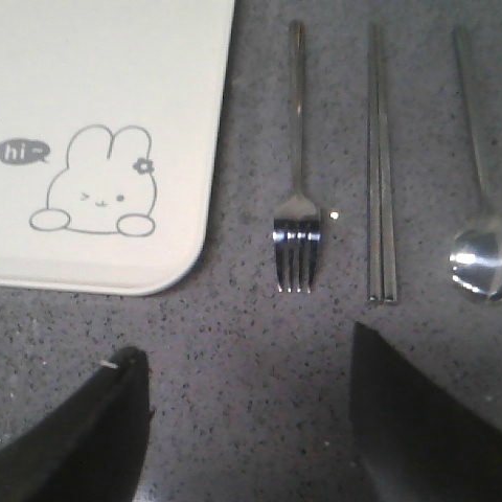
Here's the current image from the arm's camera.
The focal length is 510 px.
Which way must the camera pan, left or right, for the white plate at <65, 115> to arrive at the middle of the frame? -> left
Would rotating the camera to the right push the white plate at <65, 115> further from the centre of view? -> yes
